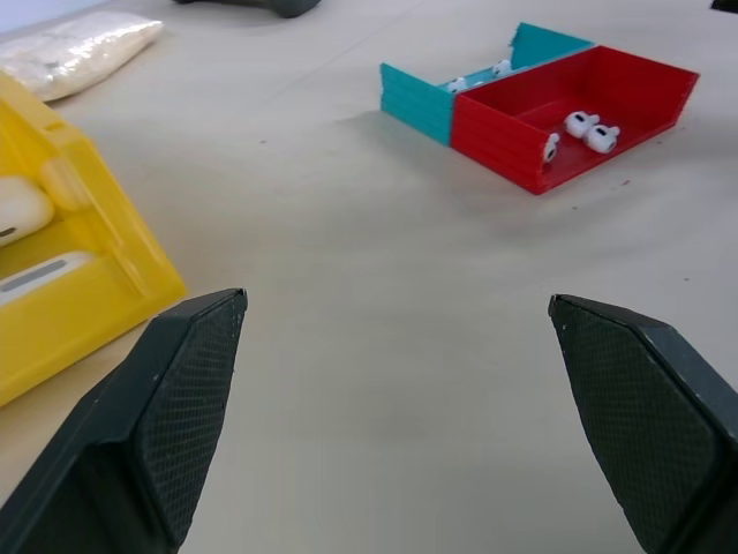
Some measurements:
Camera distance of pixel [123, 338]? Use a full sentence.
From the lens, pixel [123, 338] is about 0.219 metres away.
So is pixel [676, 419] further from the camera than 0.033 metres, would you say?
Yes.
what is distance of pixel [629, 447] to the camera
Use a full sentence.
Pixel [629, 447] appears at a camera distance of 0.073 metres.
